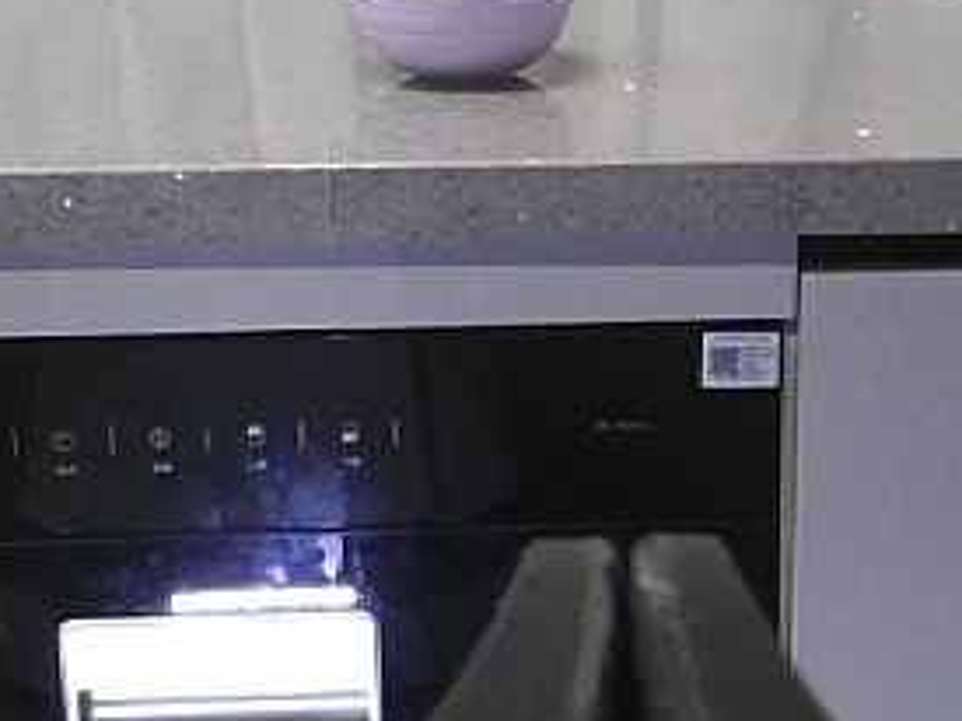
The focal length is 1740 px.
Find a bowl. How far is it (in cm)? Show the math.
Position in the image: (463, 22)
Endpoints: (355, 19), (564, 19)
Size in the image = 564 - 355 = 209 px
True size ≈ 11.8 cm
Distance = focal length × true size / size in the image = 1740 × 11.8 / 209 = 98.2 cm
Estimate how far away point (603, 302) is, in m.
0.869
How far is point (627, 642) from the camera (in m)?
0.100
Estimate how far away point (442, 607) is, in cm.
91.7
